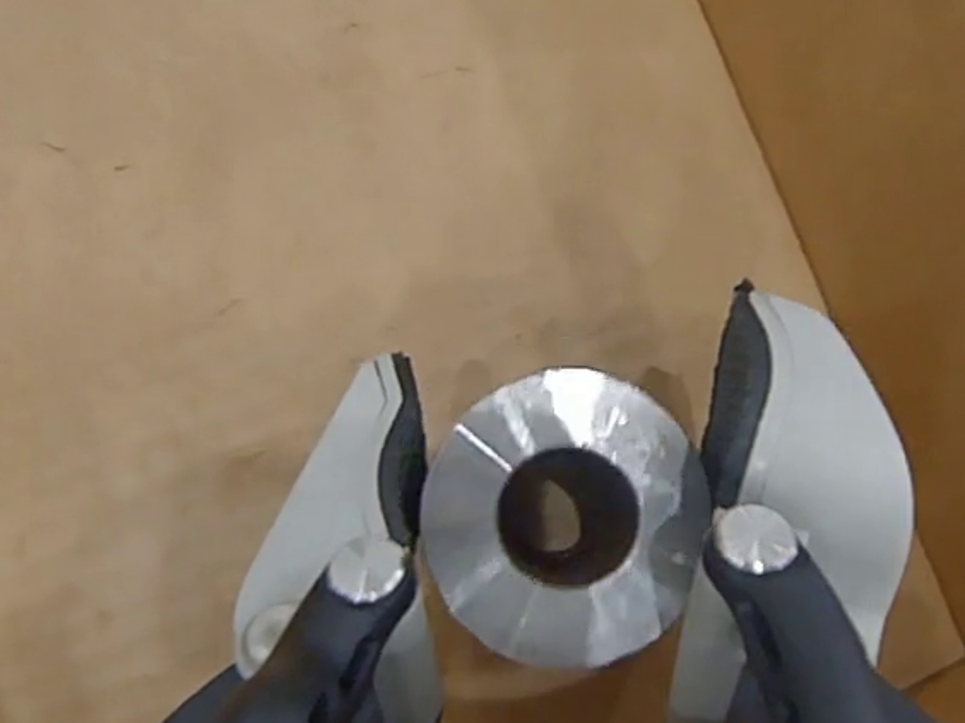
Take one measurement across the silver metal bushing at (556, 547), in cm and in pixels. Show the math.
True size ≈ 3.9 cm
Edges: (538, 669), (585, 367)
Apparent size = sqrt((585 - 538)^2 + (669 - 367)^2) = 306 px
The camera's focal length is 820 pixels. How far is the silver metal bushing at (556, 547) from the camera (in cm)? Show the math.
Depth = focal length * true size / apparent size = 820 * 3.9 / 306 = 10.5 cm
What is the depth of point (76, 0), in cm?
15.8
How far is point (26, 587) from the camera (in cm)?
14.6
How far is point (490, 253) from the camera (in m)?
0.16
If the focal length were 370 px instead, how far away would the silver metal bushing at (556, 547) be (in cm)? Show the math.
Depth = focal length * true size / apparent size = 370 * 3.9 / 306 = 4.7 cm
